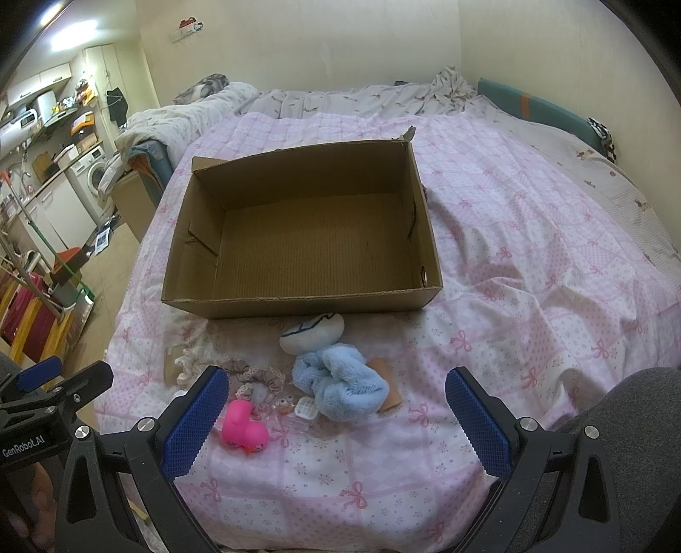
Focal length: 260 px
Which has the larger distance to the camera, the white plush near (x=313, y=334) or the blue fleece cloth near (x=340, y=383)?
=> white plush
Which is further into the scene, point (x=505, y=427) or point (x=277, y=468)?
=> point (x=277, y=468)
So how far is point (x=253, y=336) from the white plush near (x=313, y=334) (cm)? Number only.
=> 9.1
is point (x=477, y=280) further away than 20 cm from cam
Answer yes or no.
=> yes
Estimate how far from the lens point (x=495, y=402) is. I need it in cm. Number only.
=> 7.4
I'm checking: point (x=326, y=380) further than 10 cm from the camera? Answer yes or no.
=> yes
distance from camera to point (x=527, y=281) (cm)? Number only.
=> 28.0
